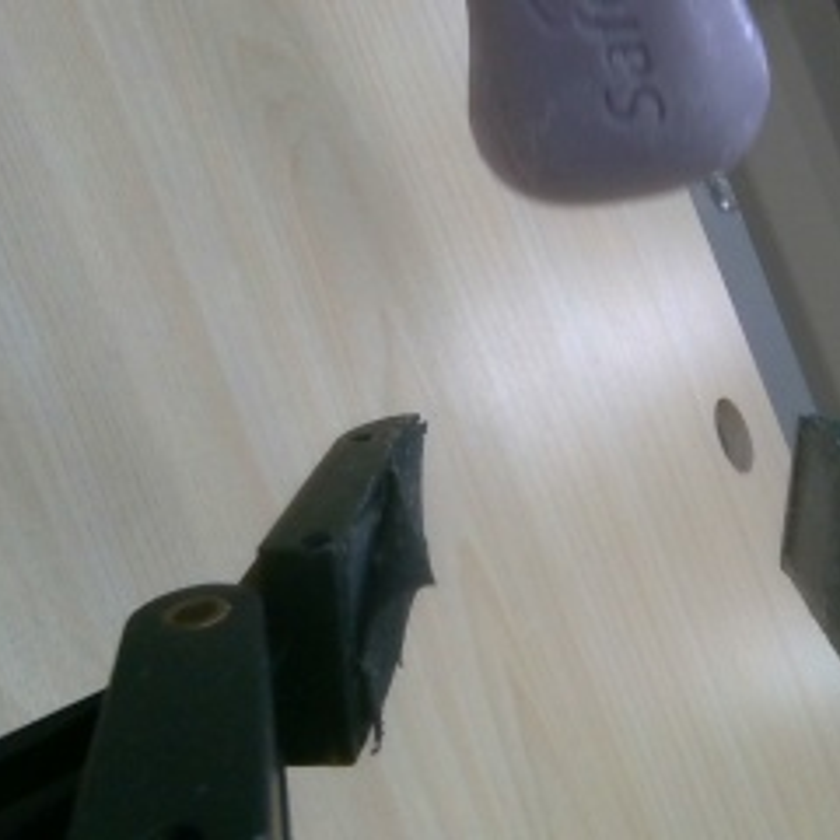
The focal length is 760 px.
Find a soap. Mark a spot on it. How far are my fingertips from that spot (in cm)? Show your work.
Where the fingertips would meet: at (598, 464), depth ≈ 11.2 cm
Soap: at (614, 92), depth ≈ 11.7 cm
Ahead = object depth − fingertip depth = 11.7 − 11.2 = 0.5 cm
Right of the fingertips ≈ 0.3 cm
Down from the fingertips ≈ -5.7 cm
Distance = √(ahead² + right² + down²) = √(0.5² + 0.3² + (-5.7)²) = 5.7 cm
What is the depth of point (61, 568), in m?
0.170
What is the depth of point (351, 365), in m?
0.256
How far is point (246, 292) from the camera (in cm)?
23.1
